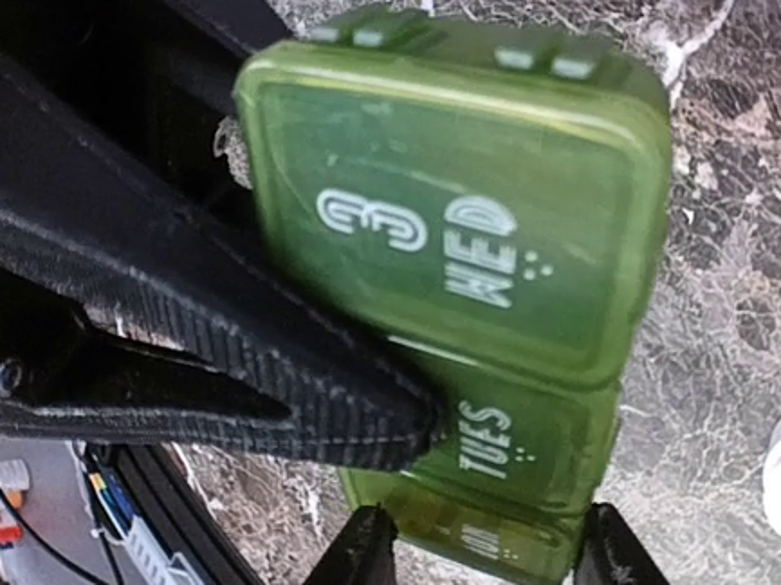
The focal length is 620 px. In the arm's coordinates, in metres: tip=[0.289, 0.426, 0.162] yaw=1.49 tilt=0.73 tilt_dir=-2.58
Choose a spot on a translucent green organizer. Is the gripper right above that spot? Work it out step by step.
Translucent green organizer: pixel (464, 179)
Where the gripper would land: (483, 532)
Error right in the picture ≈ 0.023 m (measured in the arm's xy plane; from this camera angle, the point appears left of the landing spot)
Error up in the picture ≈ 0.050 m
Picture right, in the arm's axes = (cos(yaw), sin(yaw)) = (cos(1.49), sin(1.49)) = (0.081, 0.997)
Picture up, in the arm's axes = (-sin(yaw), cos(yaw)) = (-0.997, 0.081)
Move = error right × picture right + error up × picture up = 0.023 × (0.081, 0.997) + 0.050 × (-0.997, 0.081) = (-0.048, 0.027) m
New position = tip + move = (0.289, 0.426) + (-0.048, 0.027) = (0.241, 0.453) m
Distance to move = √((-0.048)² + 0.027²) = 0.055 m
Lined up (within 0.02 m)? 0.055 ≥ 0.02, so no
